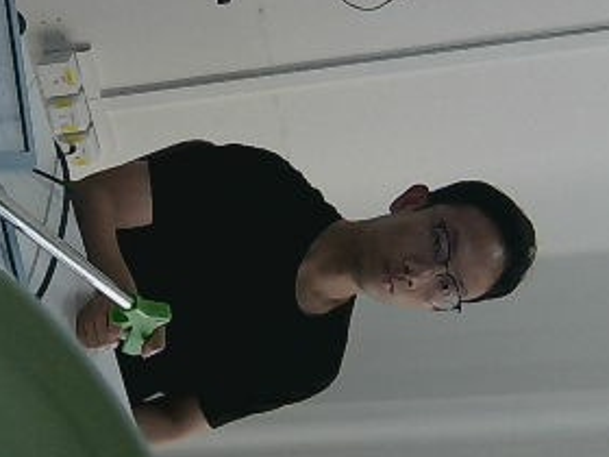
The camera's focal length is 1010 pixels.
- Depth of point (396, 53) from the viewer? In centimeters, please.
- 231.5 cm from the camera.
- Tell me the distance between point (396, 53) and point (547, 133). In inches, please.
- 15.3 in
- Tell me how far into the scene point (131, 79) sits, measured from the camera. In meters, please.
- 2.382 m, roughly.
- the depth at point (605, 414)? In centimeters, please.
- The depth is 245.0 cm.
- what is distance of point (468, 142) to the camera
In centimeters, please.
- About 241.0 cm from the camera.
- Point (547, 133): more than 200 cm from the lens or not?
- yes
